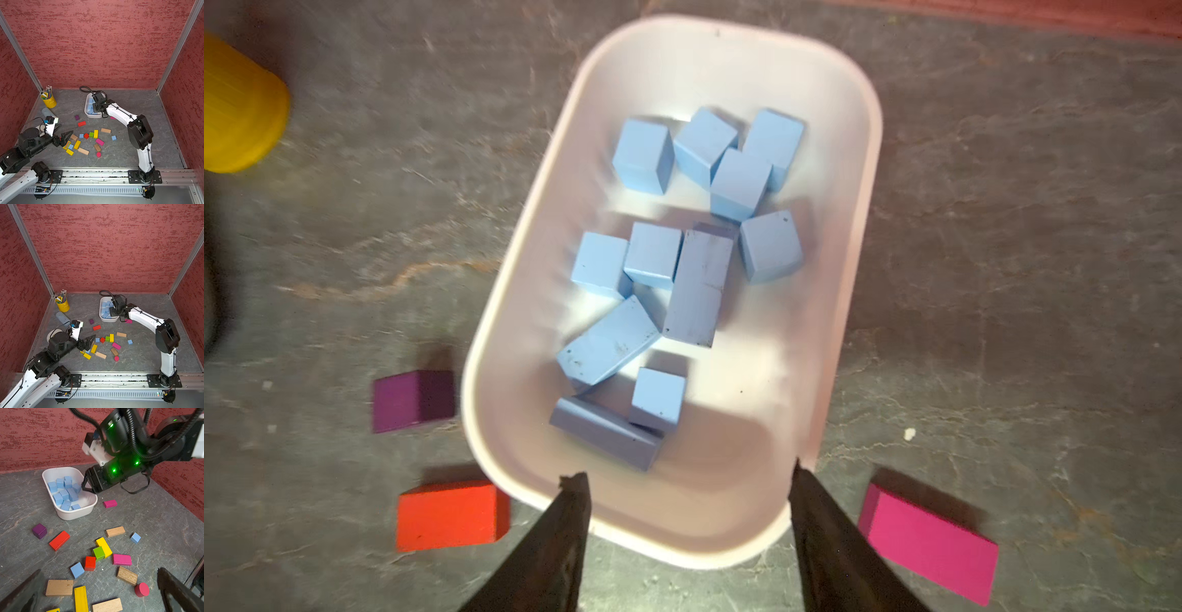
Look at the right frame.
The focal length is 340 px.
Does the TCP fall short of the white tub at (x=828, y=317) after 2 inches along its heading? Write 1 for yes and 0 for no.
1
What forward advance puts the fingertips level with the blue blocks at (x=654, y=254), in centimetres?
Around 12.8 centimetres
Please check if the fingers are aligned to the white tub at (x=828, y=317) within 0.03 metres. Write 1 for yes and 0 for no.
0
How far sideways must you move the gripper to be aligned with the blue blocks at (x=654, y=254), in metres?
Left: 0.021 metres
